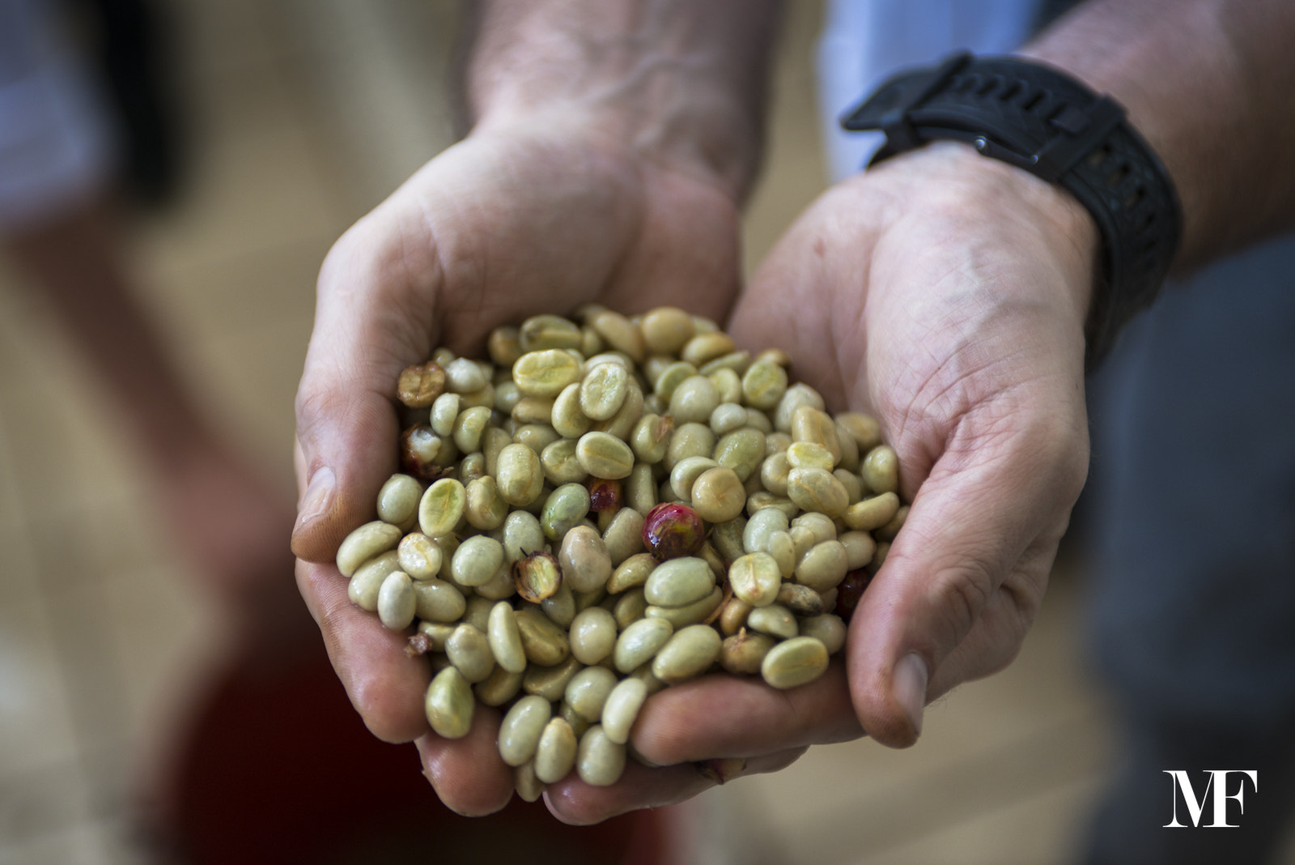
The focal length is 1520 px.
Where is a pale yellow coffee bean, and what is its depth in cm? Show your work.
Location: (688, 610)
Edges: (644, 616), (723, 601)
Size in the image = √((723 - 644)² + (616 - 601)²) = 80 px
Physical size ≈ 1.2 cm
Distance = focal length · physical size / size in the image = 1520 · 1.2 / 80 = 22.8 cm
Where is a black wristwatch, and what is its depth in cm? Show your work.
Location: (1050, 153)
Edges: (906, 70), (1172, 257)
Size in the image = √((1172 - 906)² + (257 - 70)²) = 325 px
Physical size ≈ 5.8 cm
Distance = focal length · physical size / size in the image = 1520 · 5.8 / 325 = 27.1 cm
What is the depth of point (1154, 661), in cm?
34.6
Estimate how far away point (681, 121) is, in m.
0.330
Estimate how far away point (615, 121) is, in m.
0.317
